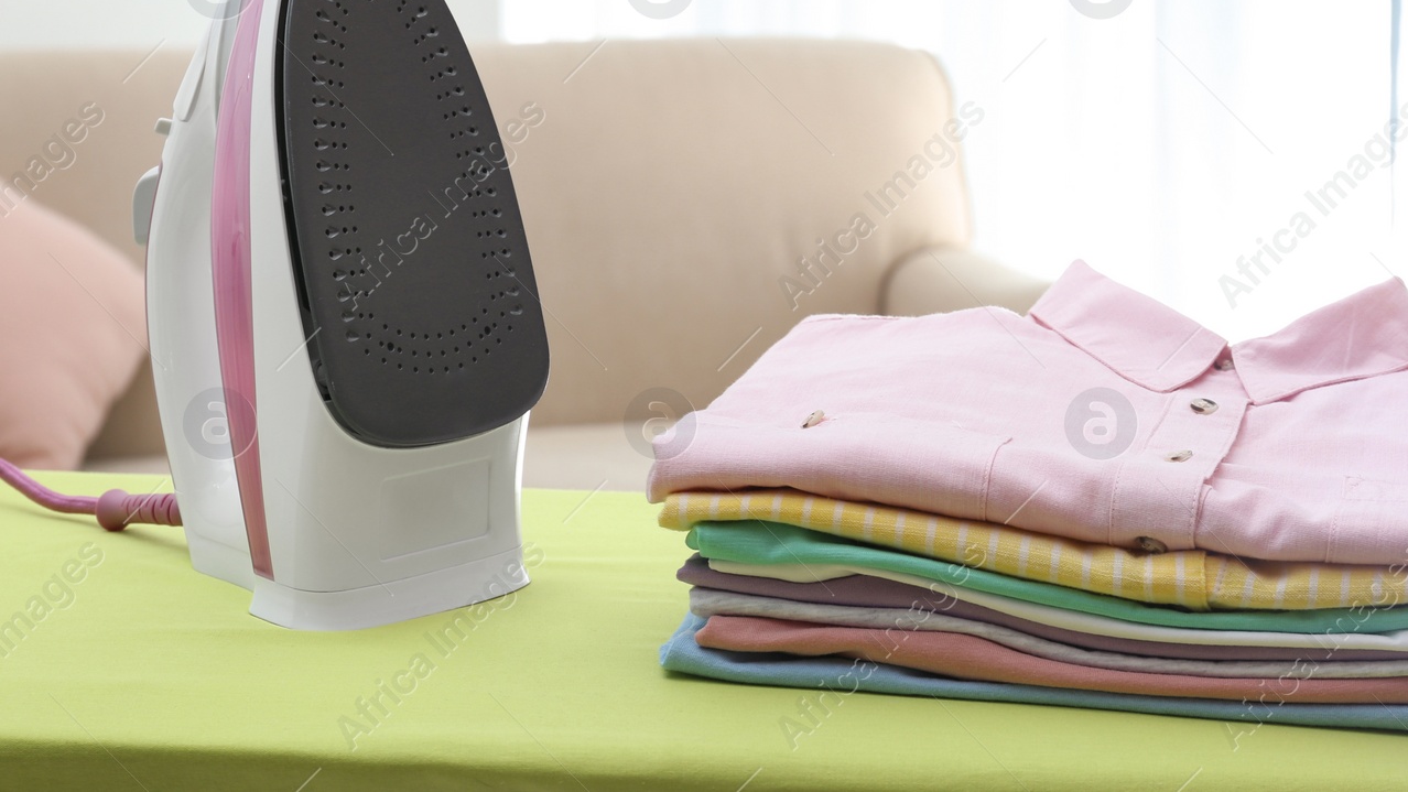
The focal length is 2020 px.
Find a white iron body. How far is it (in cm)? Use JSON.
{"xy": [300, 451], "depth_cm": 71.7}
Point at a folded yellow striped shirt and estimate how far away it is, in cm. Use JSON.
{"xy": [1169, 568], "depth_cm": 63.6}
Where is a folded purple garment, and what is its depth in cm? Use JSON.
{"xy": [1151, 648], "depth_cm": 64.8}
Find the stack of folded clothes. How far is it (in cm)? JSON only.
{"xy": [1204, 527], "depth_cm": 63.5}
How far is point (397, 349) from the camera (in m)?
0.720
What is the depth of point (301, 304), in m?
0.708
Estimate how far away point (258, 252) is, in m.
0.717
